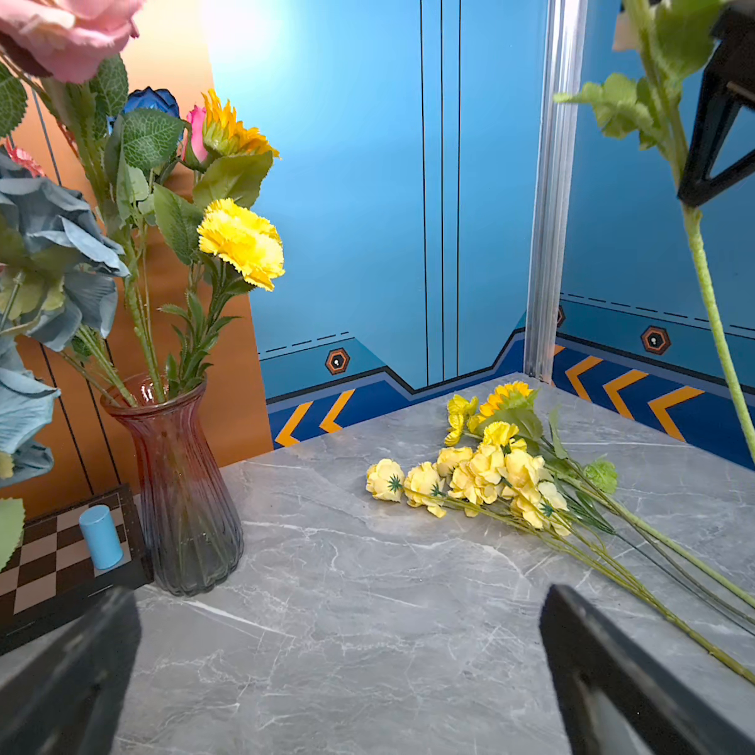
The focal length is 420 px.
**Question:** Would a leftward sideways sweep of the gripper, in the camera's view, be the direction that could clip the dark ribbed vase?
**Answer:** Yes.

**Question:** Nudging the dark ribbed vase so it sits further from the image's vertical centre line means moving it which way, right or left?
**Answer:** Left.

